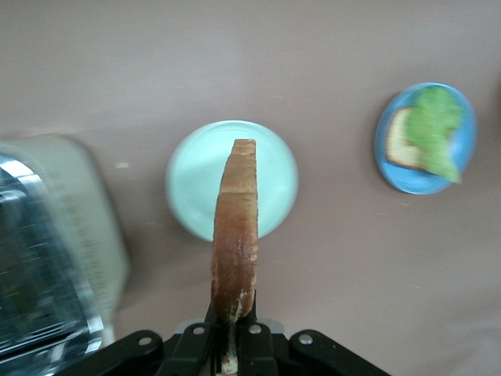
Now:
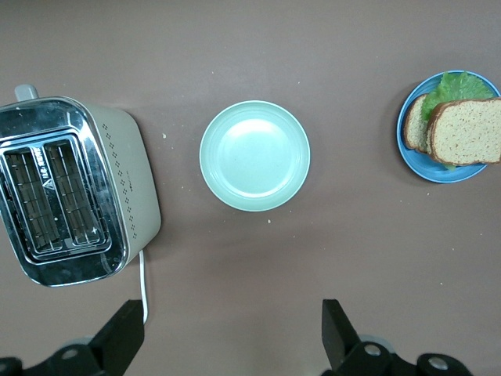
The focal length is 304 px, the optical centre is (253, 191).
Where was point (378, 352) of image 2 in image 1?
on the gripper
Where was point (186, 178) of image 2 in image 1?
[154, 211]
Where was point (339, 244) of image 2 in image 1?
[324, 262]
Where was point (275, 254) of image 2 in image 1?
[260, 282]
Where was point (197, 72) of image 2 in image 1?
[159, 86]
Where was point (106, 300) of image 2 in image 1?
hidden
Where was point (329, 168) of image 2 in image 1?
[312, 187]
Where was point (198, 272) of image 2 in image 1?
[176, 314]
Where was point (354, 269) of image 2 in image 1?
[339, 286]
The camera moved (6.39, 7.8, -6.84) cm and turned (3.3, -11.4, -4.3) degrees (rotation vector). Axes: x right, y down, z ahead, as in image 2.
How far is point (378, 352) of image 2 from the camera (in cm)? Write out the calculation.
In image 1: it moves with the camera, so can't triangulate
Depth ≈ 10.1 cm
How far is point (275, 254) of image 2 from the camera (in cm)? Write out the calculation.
In image 1: (260, 282)
Lens distortion: small
Corrected for the turn = (260, 282) rotated by (-3.3, 11.4, 4.3) degrees = (314, 306)
Parallax in y = 306 - 254 = 52 px
Pixels from centre = 306 - 191 = 115 px
Depth = (focal length * move down - pixels from centre * move ahead) / parallax = (304 * 7.8 - 115 * (-6.84)) / 52 = (2371.2 - (-786.6)) / 52 = 3157.8 / 52 = 60.7 cm
